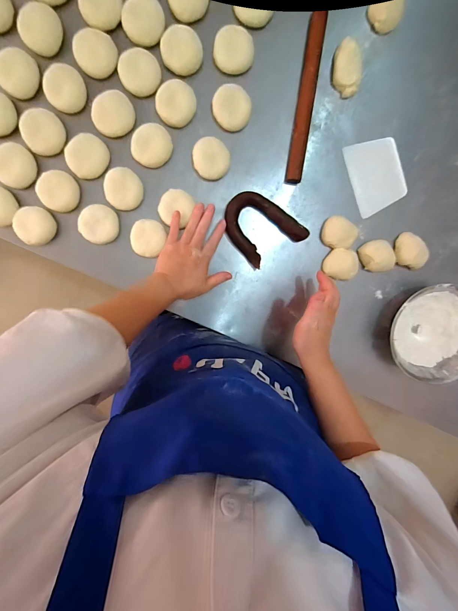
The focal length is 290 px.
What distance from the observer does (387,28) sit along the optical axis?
502 mm

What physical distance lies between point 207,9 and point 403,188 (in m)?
0.461

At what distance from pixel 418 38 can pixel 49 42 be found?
0.636 meters

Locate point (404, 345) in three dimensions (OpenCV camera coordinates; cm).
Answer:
(35.4, 8.0, 58.0)

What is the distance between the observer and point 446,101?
517mm

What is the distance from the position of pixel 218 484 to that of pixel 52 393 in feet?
0.522

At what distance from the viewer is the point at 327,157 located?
0.533 metres

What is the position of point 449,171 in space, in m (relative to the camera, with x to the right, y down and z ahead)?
(0.432, -0.261, 0.564)

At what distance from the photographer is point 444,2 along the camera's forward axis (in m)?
0.509

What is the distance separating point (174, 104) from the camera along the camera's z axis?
478 millimetres

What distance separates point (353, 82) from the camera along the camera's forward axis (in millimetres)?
496

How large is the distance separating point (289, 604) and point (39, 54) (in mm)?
752

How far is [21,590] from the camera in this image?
133 millimetres

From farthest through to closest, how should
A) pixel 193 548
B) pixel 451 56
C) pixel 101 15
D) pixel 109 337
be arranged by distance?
1. pixel 451 56
2. pixel 101 15
3. pixel 109 337
4. pixel 193 548

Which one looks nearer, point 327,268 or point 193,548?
point 193,548

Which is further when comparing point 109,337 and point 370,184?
point 370,184

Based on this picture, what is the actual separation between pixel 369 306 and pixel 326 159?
29.6 centimetres

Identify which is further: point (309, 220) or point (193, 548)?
point (309, 220)

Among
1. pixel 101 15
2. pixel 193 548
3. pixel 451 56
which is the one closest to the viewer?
pixel 193 548

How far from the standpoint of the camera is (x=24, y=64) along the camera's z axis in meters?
0.461

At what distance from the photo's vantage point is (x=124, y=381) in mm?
335

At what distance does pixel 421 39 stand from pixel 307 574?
774mm

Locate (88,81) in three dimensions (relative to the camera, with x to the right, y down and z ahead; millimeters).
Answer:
(-241, -385, 494)
